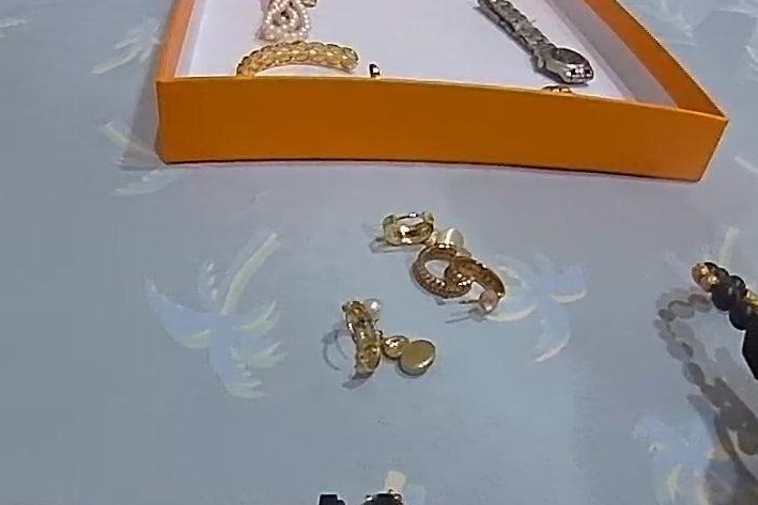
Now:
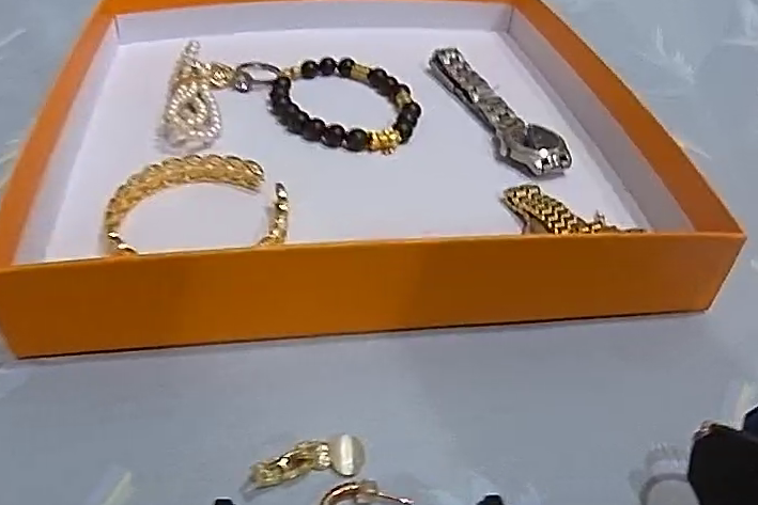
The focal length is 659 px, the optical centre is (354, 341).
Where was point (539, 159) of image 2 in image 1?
[568, 70]
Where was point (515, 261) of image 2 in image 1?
[559, 112]
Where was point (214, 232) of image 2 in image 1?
hidden
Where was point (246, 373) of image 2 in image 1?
[360, 179]
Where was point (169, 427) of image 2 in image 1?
[304, 207]
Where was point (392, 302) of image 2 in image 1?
[470, 136]
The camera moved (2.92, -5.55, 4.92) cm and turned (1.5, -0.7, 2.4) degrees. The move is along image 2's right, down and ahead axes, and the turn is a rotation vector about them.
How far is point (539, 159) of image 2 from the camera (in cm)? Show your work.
Match in image 1: (568, 70)
Lens distortion: too large to triangulate
Estimated depth ≈ 22.1 cm
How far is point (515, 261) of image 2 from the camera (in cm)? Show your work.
Match in image 1: (559, 112)
Lens distortion: too large to triangulate
Estimated depth ≈ 15.8 cm
